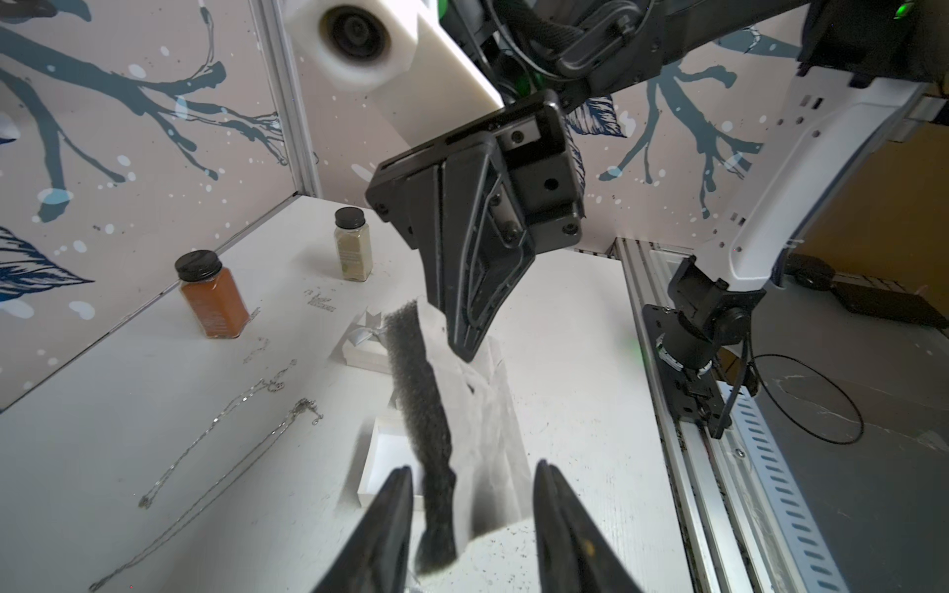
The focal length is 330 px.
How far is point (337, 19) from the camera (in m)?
0.103
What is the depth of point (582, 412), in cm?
41.1
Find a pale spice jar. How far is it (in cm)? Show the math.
Position in the image: (351, 233)
Edges: (349, 207), (356, 281)
Size in pixels = √((356 − 349)² + (281 − 207)²) = 74 px
Actual size ≈ 11.1 cm
Depth = focal length × actual size / size in pixels = 330 × 11.1 / 74 = 49.5 cm
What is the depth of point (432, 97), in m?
0.143
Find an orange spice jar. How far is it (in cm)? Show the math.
Position in the image: (209, 289)
Edges: (191, 252), (233, 337)
Size in pixels = √((233 − 191)² + (337 − 252)²) = 95 px
Actual size ≈ 11.1 cm
Depth = focal length × actual size / size in pixels = 330 × 11.1 / 95 = 38.6 cm
